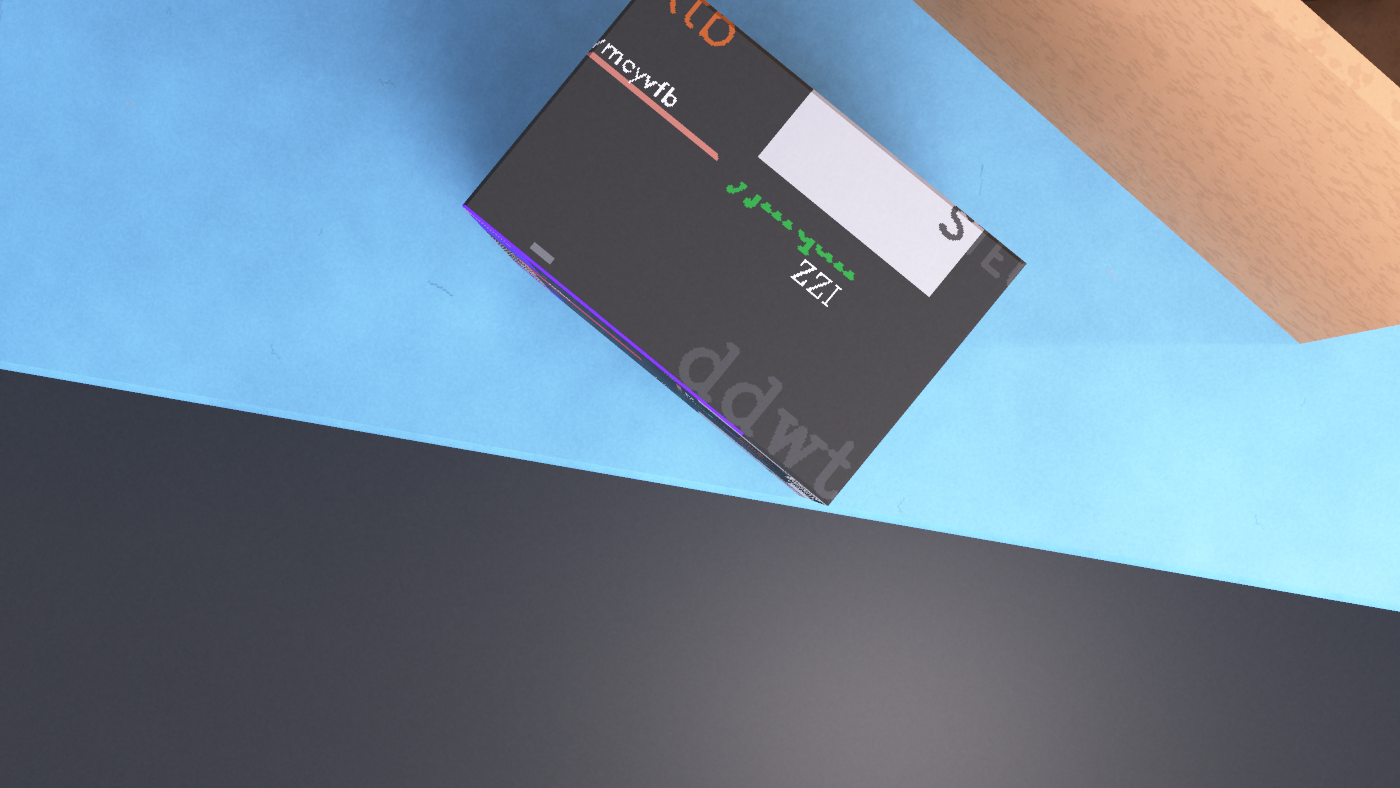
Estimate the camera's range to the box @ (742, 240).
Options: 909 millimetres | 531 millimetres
531 millimetres

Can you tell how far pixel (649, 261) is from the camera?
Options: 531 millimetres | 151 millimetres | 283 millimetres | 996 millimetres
531 millimetres

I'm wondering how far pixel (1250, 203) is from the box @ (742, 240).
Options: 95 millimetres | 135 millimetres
135 millimetres

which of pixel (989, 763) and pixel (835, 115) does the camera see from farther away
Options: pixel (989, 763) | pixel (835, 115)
pixel (989, 763)

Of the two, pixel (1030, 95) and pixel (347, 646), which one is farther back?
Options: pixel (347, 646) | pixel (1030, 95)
pixel (347, 646)

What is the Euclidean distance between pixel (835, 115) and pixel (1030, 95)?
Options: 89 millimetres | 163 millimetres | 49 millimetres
163 millimetres

